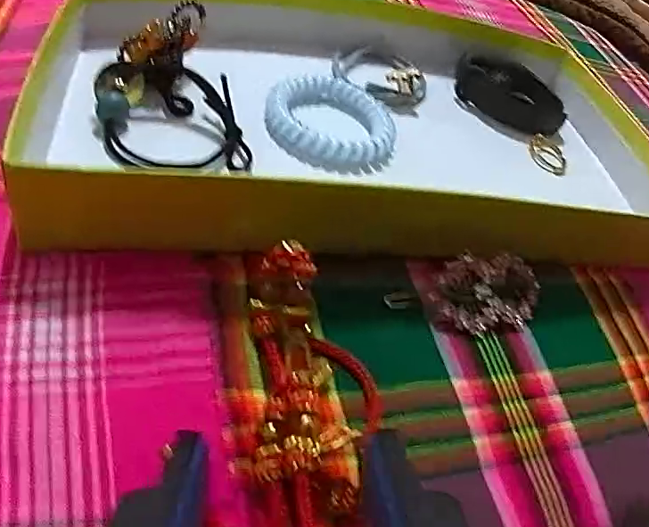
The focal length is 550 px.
What is the depth value of the spot at pixel <105, 29>, in cm?
about 23.5 centimetres
Camera-wise, the spot at pixel <568, 470> or the spot at pixel <38, 34>, which is closer?
the spot at pixel <568, 470>
I'd like to know the distance between the spot at pixel <520, 418> and the spot at pixel <32, 219>. In cm, please.
about 15.7 centimetres
What is the depth value of the spot at pixel <520, 418>, in cm?
about 15.7 centimetres
Tell me which of the spot at pixel <631, 93> and the spot at pixel <308, 378> sits nearer to the lens.
the spot at pixel <308, 378>
